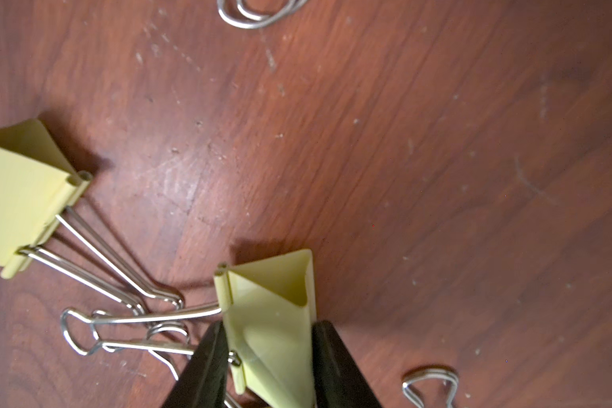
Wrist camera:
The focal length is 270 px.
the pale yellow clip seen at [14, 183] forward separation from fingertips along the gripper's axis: 6 millimeters
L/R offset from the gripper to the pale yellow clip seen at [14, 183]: Left 76 millimeters
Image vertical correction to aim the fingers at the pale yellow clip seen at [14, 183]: Up
